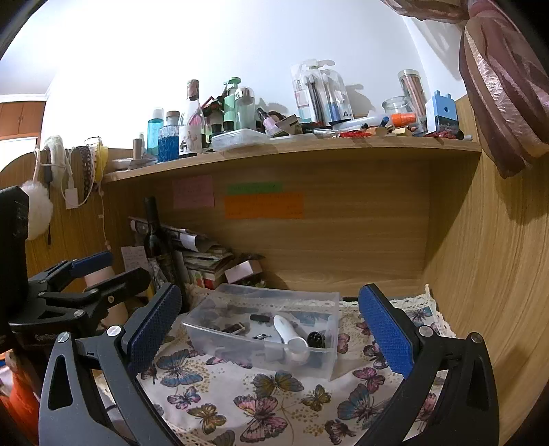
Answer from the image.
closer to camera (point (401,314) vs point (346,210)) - Point (401,314)
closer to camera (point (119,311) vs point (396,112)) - Point (396,112)
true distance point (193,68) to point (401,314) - 76cm
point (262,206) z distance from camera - 52cm
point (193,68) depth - 50cm
